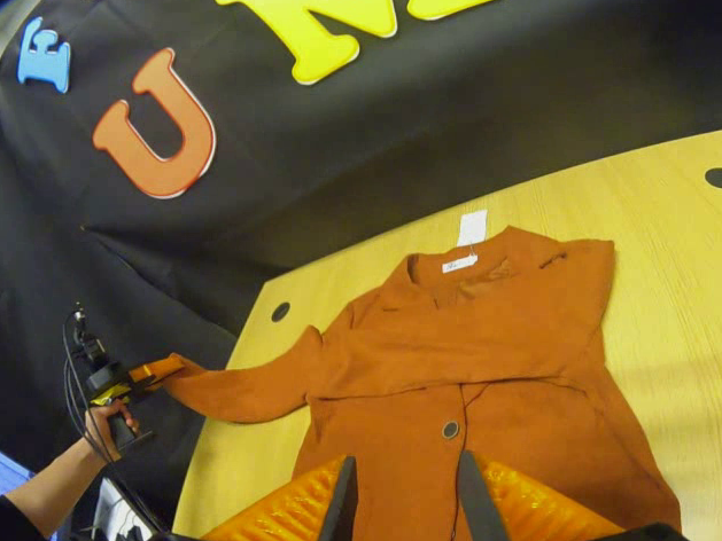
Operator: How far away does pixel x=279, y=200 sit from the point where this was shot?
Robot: 27.1 in
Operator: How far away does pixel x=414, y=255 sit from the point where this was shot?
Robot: 23.4 in
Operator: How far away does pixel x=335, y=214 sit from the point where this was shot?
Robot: 27.8 in
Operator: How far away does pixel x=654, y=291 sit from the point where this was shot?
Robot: 12.2 in
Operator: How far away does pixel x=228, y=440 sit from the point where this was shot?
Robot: 23.2 in
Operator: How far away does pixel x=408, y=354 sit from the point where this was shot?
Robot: 17.6 in
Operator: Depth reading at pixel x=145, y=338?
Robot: 33.1 in
